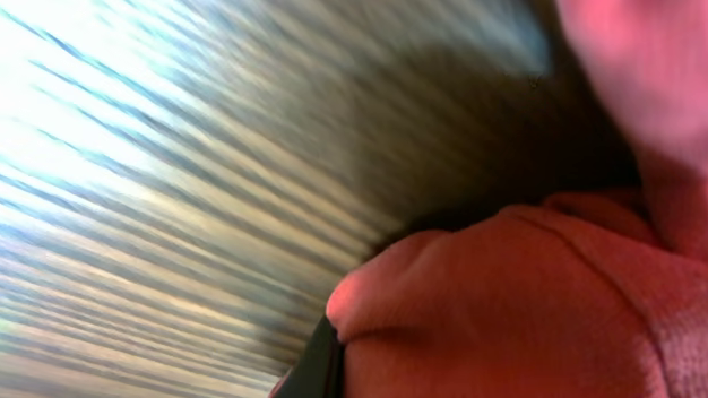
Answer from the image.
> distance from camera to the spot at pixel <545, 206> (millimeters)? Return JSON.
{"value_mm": 77}
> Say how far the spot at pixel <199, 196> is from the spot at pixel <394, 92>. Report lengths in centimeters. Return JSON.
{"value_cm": 4.4}
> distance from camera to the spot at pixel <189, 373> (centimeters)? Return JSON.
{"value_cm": 12.5}
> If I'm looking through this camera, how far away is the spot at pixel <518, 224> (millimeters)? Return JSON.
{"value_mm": 68}
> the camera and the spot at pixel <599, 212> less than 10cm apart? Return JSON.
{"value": true}
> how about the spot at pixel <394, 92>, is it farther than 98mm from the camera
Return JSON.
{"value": false}
